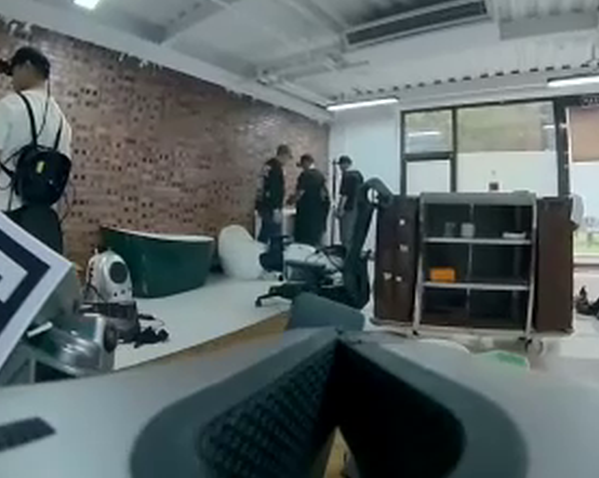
Please compare point <128, 3> and point <504, 98> and say which is nearer to the camera.
point <128, 3>
Where along the depth axis is point <100, 243>, counting from the camera in meters?
3.19
Depth to point <595, 171>, please. In meters, please.
3.42
How far off is point <388, 46> from whoever took this picture in meters?
2.77
Checking: how far is point <217, 200> from point <128, 3> in meters?
2.55
I'd like to know the distance between point <597, 91> and point <595, 171>. In meters, please.
1.15
